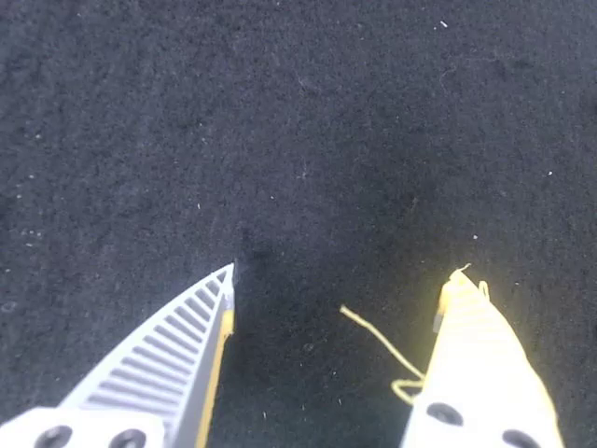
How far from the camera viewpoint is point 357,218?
0.553 ft

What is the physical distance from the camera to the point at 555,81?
21.0cm

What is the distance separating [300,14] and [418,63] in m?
0.056

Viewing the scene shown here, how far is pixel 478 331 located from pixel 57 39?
16.4cm

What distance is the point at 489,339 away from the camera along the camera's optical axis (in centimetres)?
10.2

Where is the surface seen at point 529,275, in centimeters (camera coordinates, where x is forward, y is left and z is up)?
(18.6, -10.6, -2.5)

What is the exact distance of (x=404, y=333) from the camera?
0.545 ft

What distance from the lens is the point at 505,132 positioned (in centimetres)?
19.6

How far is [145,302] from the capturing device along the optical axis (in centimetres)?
14.2

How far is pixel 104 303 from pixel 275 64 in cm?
11.0

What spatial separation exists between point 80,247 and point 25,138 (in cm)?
4.1

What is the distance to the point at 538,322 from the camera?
0.601 feet

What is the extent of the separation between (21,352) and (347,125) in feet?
0.459

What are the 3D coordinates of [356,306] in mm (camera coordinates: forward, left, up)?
(163, -27, -34)

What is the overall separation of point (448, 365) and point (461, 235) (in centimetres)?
9.8

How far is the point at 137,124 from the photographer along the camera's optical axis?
0.152 meters

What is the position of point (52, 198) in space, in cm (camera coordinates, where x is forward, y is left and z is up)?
(14.0, 7.7, 0.6)

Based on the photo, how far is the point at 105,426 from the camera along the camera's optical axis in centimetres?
7.3
